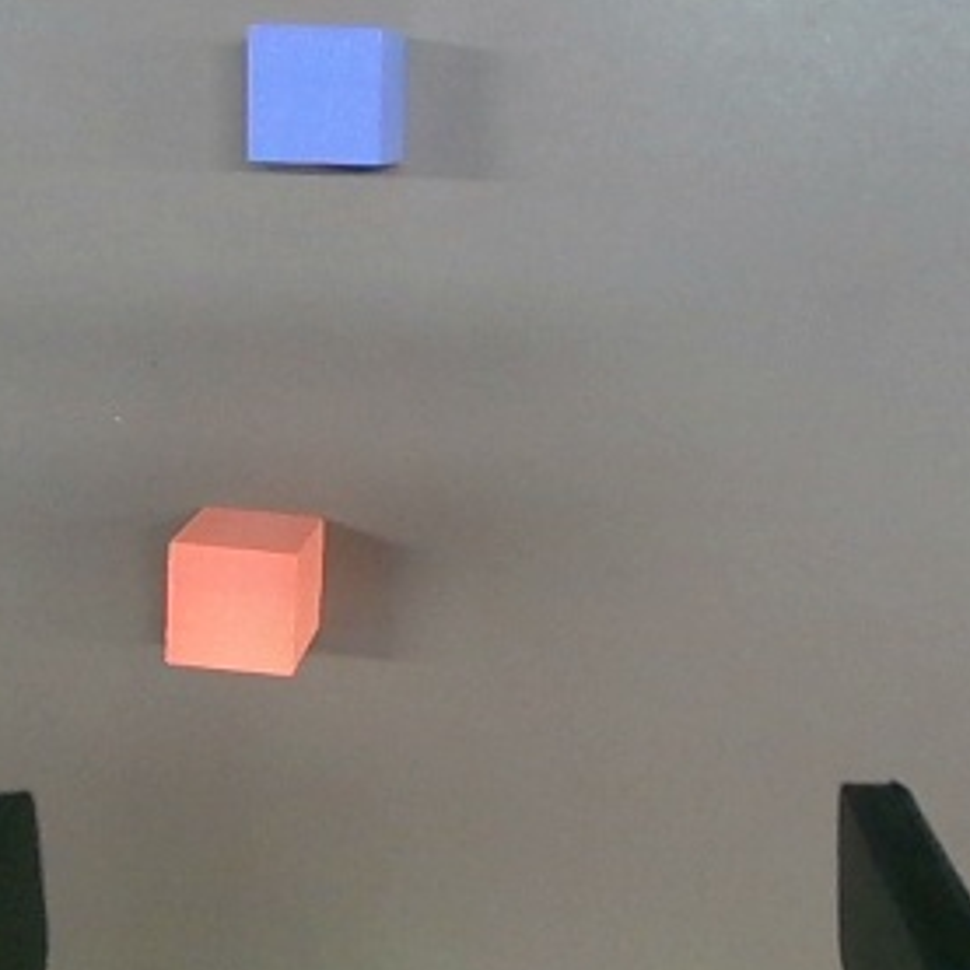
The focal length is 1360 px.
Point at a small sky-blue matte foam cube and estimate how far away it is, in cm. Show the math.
Position in the image: (323, 82)
Edges: (250, 96), (404, 96)
Size in the image = 404 - 250 = 154 px
Actual size ≈ 6.8 cm
Depth = focal length · actual size / size in the image = 1360 · 6.8 / 154 = 60.1 cm
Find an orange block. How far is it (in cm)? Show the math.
Position in the image: (246, 565)
Edges: (238, 672), (249, 511)
Size in the image = √((249 - 238)² + (672 - 511)²) = 161 px
Actual size ≈ 7.7 cm
Depth = focal length · actual size / size in the image = 1360 · 7.7 / 161 = 65.0 cm
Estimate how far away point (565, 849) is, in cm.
70.4
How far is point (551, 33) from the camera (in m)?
0.640
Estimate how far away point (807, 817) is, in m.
0.690
